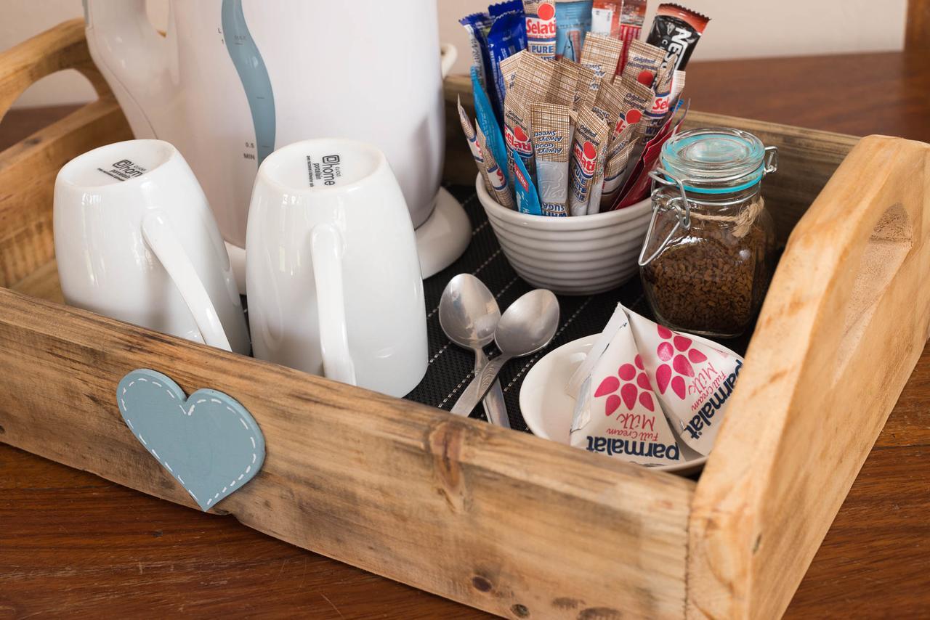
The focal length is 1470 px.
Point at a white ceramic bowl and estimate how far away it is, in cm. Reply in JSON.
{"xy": [570, 245], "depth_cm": 72.0}
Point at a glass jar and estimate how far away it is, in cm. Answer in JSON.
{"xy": [710, 232], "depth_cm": 68.3}
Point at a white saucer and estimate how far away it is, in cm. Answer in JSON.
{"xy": [561, 404], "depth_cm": 66.6}
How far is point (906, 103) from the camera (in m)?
0.98
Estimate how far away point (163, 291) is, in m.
0.67
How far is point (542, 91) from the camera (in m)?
0.72
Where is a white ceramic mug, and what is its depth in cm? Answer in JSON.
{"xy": [335, 267], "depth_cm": 62.5}
